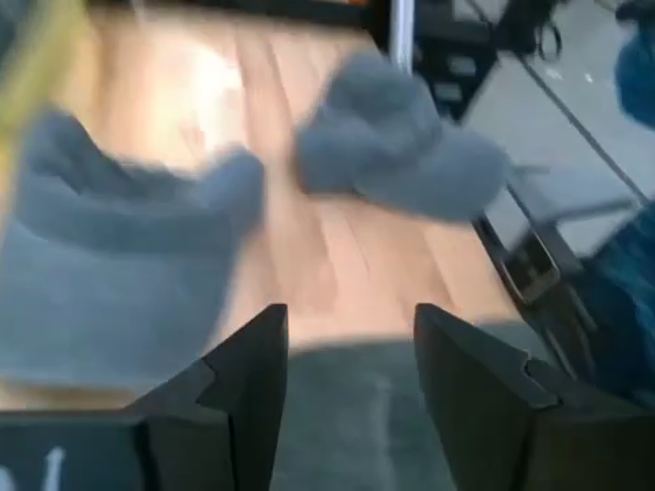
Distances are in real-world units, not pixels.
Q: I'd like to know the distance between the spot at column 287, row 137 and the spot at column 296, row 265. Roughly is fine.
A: 16 centimeters
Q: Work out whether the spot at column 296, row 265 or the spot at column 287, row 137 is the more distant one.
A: the spot at column 287, row 137
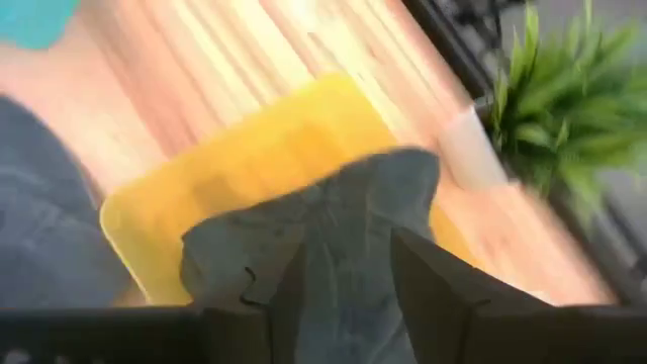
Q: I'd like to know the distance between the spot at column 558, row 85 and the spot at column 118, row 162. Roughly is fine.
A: 32 centimeters
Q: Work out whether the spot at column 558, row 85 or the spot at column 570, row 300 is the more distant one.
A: the spot at column 570, row 300
